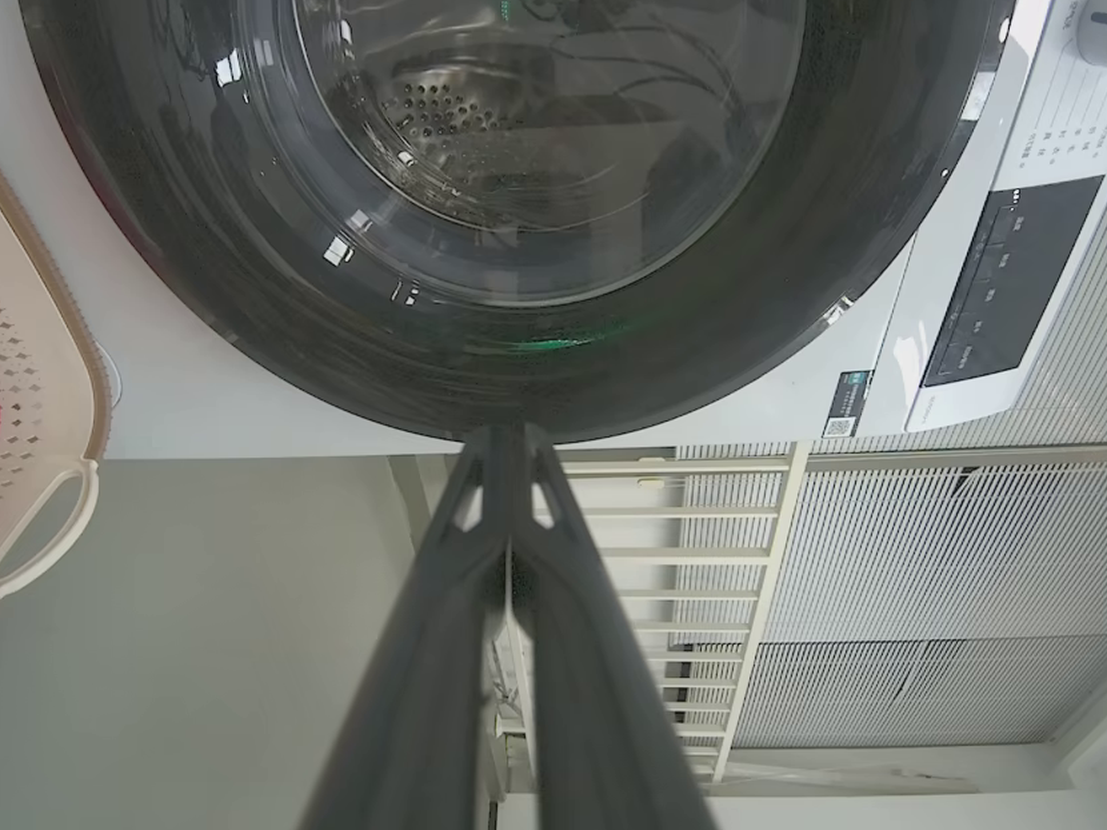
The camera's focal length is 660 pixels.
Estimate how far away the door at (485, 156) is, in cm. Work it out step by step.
True size ~ 44.7 cm
Endpoints: (75, 156), (946, 156)
Apparent size = 946 - 75 = 871 px
Distance from the camera = focal length * true size / apparent size = 660 * 44.7 / 871 = 33.9 cm
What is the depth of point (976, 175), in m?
0.377
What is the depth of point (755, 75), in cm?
35.2
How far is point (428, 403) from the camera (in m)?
0.428
